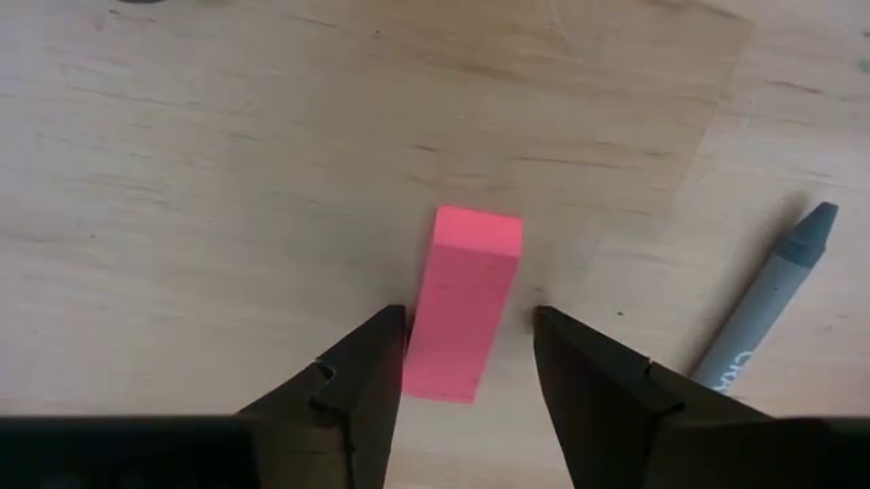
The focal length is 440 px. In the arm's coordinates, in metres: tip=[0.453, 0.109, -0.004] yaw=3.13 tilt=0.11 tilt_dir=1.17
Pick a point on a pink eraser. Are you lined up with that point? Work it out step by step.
Pink eraser: pixel (465, 302)
Where the gripper would land: (472, 322)
Offset right in the image ~ -0.002 m
Offset up in the image ~ 0.011 m
Image right, in the arm's axes = (cos(yaw), sin(yaw)) = (cos(3.13), sin(3.13)) = (-1.000, 0.012)
Image up, in the arm's axes = (-sin(yaw), cos(yaw)) = (-0.012, -1.000)
Move = offset right * image right + offset up * image up = -0.002 * (-1.000, 0.012) + 0.011 * (-0.012, -1.000) = (0.002, -0.011) m
New position = tip + move = (0.453, 0.109) + (0.002, -0.011) = (0.455, 0.098) m
Length of the move = sqrt(0.002**2 + (-0.011)**2) = 0.011 m
Lined up (within 0.02 m)? 0.011 < 0.02, so yes
